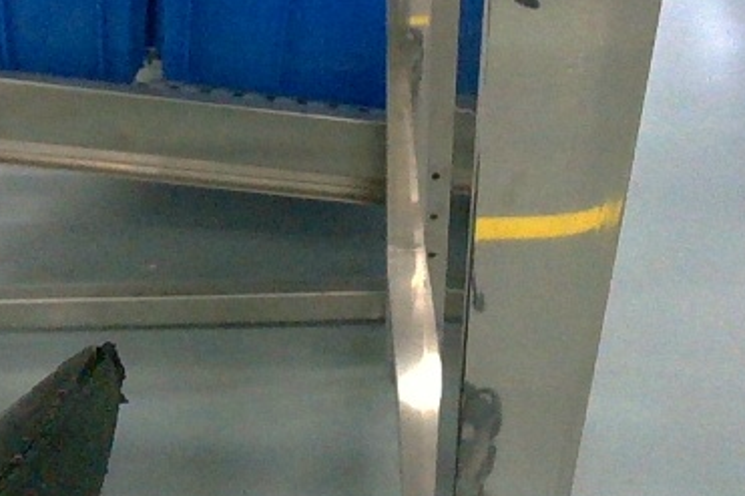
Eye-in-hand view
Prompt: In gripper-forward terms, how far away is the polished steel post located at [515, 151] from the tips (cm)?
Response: 9.0cm

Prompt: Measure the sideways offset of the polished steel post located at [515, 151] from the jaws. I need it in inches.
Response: right by 0.9in

